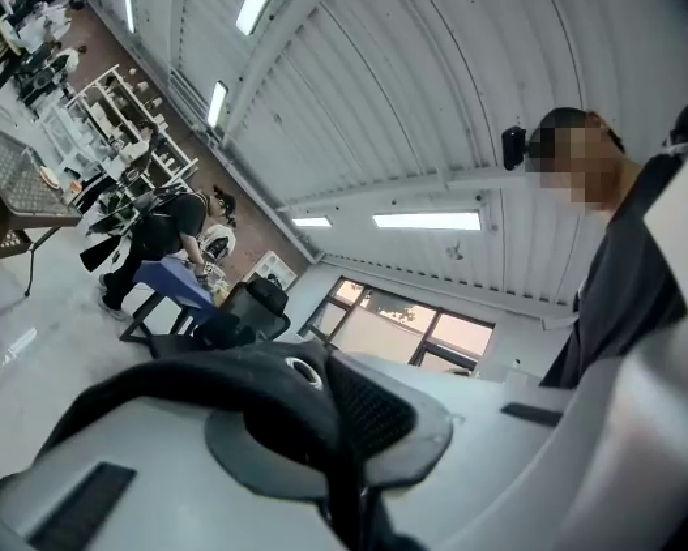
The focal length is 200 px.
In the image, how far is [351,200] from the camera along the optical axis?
282.3cm

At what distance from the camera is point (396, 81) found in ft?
3.953

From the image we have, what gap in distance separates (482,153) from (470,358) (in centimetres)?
273.6

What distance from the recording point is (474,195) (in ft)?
5.655

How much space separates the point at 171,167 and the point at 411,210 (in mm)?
4301

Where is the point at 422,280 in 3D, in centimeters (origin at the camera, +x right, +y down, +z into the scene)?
(144.0, 9.8, 355.7)

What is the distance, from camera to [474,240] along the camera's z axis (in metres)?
2.201

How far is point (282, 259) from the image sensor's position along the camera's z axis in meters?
5.119

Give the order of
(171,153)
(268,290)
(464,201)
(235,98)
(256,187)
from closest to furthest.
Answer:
(268,290) < (464,201) < (235,98) < (171,153) < (256,187)

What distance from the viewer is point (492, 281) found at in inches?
100.39

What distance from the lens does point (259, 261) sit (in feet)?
15.161

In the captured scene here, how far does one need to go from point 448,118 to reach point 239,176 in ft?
13.889

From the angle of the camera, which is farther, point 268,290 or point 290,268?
point 290,268

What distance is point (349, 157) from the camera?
2286mm

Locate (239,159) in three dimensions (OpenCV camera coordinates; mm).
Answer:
(-2435, -2712, 3780)

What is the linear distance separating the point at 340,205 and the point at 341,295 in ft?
7.644

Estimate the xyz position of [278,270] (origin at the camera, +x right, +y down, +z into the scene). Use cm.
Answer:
(-171.0, -10.4, 499.9)

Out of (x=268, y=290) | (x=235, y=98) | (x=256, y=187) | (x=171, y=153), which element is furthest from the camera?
(x=256, y=187)

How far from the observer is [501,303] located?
253.3cm

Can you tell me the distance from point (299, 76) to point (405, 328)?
4078 mm

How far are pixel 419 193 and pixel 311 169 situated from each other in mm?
1810

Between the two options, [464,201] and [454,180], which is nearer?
[454,180]

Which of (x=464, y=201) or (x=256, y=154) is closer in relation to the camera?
(x=464, y=201)
